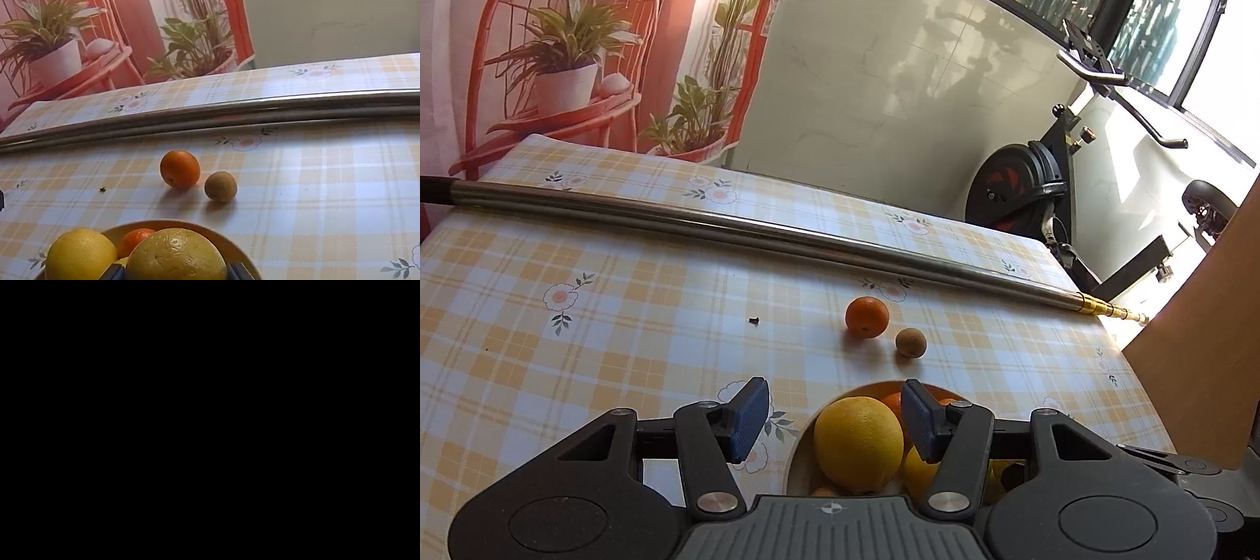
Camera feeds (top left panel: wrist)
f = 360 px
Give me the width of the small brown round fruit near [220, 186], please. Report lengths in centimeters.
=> 2.9 cm
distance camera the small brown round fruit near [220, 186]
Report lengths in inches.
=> 11.8 in
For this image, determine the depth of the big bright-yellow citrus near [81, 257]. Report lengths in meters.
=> 0.237 m
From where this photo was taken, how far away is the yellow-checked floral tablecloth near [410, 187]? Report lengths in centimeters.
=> 24.6 cm
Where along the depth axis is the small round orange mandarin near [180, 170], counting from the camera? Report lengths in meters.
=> 0.322 m
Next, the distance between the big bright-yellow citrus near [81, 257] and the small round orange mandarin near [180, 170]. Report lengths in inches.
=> 5.0 in
